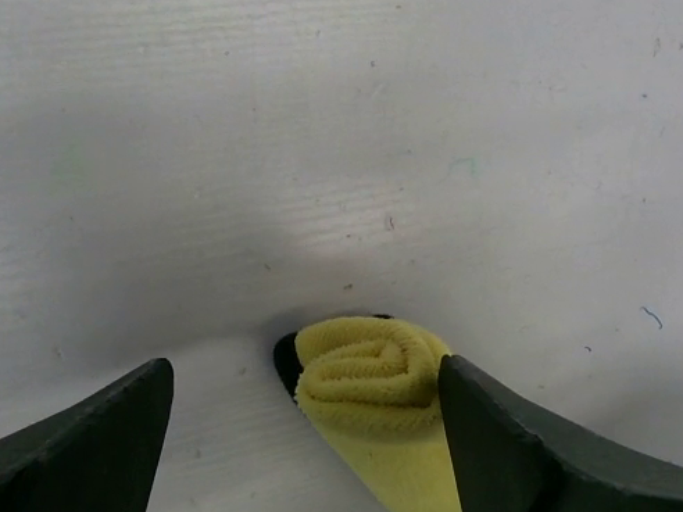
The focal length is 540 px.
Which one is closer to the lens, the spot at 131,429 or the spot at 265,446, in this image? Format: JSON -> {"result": "spot at 131,429"}
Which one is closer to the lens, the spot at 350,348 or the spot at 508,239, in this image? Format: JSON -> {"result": "spot at 350,348"}
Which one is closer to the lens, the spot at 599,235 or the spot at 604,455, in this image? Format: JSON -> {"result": "spot at 604,455"}
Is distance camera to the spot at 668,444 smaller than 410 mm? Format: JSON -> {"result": true}
